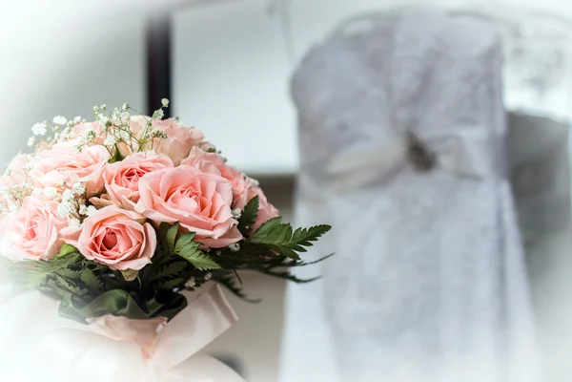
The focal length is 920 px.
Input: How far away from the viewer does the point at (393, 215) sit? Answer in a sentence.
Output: I'd say 1.48 m.
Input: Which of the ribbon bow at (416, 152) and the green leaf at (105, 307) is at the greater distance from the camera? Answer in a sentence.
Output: The ribbon bow is further.
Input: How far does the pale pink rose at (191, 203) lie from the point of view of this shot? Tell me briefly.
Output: Somewhere near 0.72 m.
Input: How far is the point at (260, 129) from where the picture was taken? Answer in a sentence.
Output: Its depth is about 2.05 m.
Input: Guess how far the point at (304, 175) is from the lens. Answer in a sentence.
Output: The depth is 1.58 m.
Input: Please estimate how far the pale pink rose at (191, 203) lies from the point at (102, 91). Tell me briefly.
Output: Best guess: 1.18 m.
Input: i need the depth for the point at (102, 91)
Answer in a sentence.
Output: I'd estimate 1.85 m.
